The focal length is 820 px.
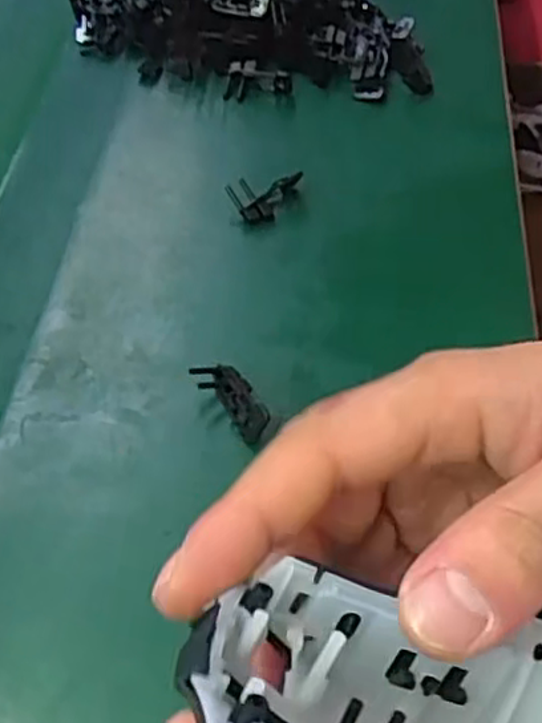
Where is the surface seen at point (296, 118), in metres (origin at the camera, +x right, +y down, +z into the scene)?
(0.016, -0.152, 0.523)

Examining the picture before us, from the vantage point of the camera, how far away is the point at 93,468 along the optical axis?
0.361 m

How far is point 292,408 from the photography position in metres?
0.396

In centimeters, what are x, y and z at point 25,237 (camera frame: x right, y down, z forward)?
(-13.2, -6.6, 44.2)

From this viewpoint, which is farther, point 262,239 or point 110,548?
point 262,239

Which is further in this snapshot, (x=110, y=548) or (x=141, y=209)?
(x=141, y=209)

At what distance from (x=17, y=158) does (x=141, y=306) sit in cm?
13.7

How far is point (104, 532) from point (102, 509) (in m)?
0.011

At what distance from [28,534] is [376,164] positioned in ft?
0.976

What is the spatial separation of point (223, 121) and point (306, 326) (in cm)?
16.5

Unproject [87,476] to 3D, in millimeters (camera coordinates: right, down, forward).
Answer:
(-81, 51, 358)

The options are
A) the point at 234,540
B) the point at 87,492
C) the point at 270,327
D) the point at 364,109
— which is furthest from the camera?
the point at 364,109

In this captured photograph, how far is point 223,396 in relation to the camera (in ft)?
1.257

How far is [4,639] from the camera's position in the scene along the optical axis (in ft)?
1.025

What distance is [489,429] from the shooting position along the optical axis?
206mm

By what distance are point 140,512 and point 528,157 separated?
1095mm

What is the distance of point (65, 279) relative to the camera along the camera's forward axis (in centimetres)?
42.6

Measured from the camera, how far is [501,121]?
21.20 inches

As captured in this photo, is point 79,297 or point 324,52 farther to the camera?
point 324,52

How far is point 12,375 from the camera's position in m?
0.385

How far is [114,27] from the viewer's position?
54.6cm

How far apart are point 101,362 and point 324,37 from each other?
0.925 feet

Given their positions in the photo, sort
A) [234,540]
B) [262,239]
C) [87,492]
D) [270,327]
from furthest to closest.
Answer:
[262,239], [270,327], [87,492], [234,540]
